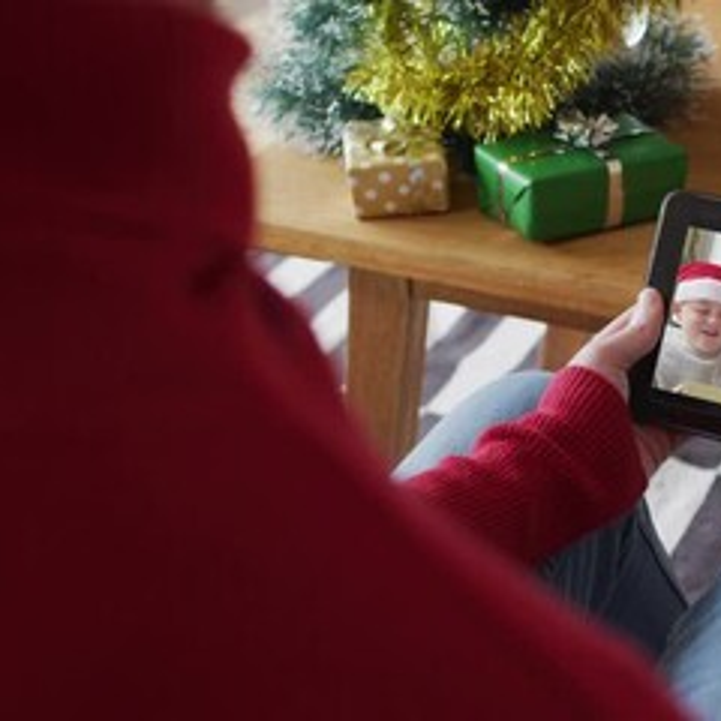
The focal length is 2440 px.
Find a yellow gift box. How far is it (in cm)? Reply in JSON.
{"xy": [395, 169], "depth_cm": 204.6}
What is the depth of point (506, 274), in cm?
200.3
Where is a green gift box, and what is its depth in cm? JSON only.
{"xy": [578, 175], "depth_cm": 201.2}
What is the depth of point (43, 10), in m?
1.104
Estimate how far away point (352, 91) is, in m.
2.139
